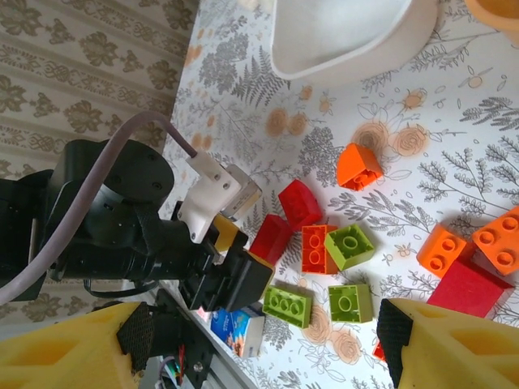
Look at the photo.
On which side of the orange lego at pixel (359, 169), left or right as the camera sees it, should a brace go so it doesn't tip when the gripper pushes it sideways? Right.
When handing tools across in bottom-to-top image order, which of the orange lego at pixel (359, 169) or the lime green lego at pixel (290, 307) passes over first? The lime green lego.
